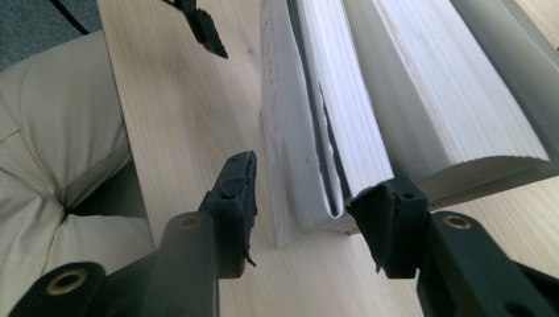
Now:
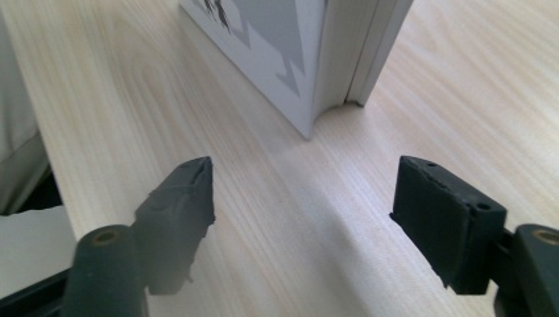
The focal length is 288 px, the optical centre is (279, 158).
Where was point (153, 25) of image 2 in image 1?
[222, 126]
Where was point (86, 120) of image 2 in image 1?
[172, 191]
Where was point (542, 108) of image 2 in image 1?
hidden
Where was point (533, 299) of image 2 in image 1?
on the gripper
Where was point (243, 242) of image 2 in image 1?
[260, 293]
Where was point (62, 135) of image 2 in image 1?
[156, 199]
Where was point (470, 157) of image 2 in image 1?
hidden
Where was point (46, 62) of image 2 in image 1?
[148, 141]
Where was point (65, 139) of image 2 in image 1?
[158, 202]
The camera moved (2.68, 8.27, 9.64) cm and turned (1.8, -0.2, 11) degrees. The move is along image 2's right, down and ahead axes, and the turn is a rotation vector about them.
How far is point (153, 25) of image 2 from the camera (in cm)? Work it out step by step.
In image 1: (222, 126)
Lens distortion: small
Without the rotation = (222, 126) rotated by (-1.8, 0.2, -11) degrees = (219, 146)
Shift in y = 146 - 25 = 121 px
Pixels from centre = 146 - 158 = -12 px
Depth = (focal length * move down - pixels from centre * move ahead) / shift = (288 * 8.27 - (-12) * 9.64) / 121 = (2381.76 - (-115.68)) / 121 = 2497.44 / 121 = 20.6 cm
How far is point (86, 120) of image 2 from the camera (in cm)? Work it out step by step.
In image 1: (172, 191)
Lens distortion: small
Without the rotation = (172, 191) rotated by (-1.8, 0.2, -11) degrees = (182, 220)
Shift in y = 220 - 120 = 100 px
Pixels from centre = 220 - 158 = 62 px
Depth = (focal length * move down - pixels from centre * move ahead) / shift = (288 * 8.27 - 62 * 9.64) / 100 = (2381.76 - 597.68) / 100 = 1784.08 / 100 = 17.8 cm
